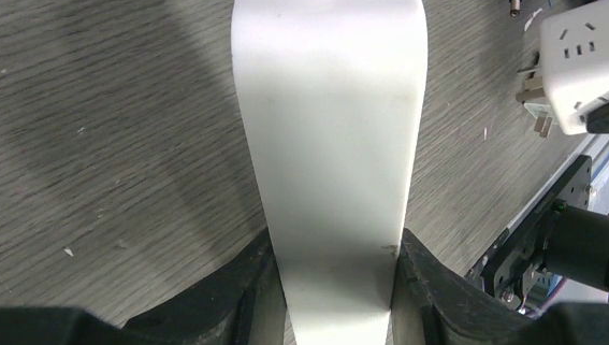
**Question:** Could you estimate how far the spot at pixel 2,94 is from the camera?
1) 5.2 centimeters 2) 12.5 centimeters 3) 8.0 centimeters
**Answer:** 2

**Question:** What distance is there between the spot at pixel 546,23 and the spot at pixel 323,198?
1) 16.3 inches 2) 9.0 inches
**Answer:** 2

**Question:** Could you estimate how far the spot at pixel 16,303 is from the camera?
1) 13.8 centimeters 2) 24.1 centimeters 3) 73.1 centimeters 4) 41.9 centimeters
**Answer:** 1

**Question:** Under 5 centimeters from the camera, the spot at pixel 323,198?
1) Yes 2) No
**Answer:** 2

